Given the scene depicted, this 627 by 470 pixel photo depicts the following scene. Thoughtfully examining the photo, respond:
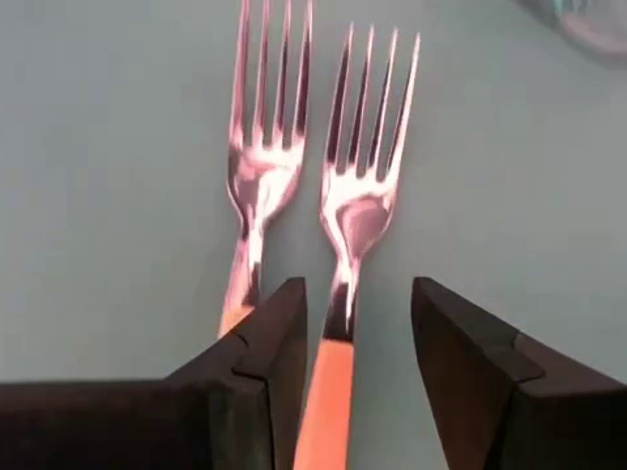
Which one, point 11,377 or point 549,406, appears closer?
point 549,406

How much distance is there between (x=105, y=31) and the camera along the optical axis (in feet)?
0.473

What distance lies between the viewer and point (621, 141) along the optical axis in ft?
0.452

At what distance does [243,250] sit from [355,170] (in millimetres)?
43

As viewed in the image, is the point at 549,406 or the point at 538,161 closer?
the point at 549,406

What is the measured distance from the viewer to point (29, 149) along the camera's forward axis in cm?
13.9

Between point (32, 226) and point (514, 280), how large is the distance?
15.4 cm

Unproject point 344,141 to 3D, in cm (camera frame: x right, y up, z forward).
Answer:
(1.0, 3.0, 13.7)

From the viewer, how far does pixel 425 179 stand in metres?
0.136

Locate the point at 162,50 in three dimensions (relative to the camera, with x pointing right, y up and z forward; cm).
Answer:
(-5.1, 6.2, 14.3)

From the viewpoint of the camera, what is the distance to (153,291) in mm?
132

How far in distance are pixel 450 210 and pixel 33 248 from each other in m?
0.133

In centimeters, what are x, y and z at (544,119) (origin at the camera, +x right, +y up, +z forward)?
(7.6, 3.8, 13.9)

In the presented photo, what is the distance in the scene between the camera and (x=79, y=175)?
13.7cm

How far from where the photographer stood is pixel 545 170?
13.7 centimetres

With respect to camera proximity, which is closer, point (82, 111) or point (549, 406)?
point (549, 406)

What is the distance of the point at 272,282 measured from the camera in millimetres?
132

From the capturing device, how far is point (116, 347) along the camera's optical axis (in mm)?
130

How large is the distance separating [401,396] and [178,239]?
84mm

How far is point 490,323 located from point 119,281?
0.108 metres
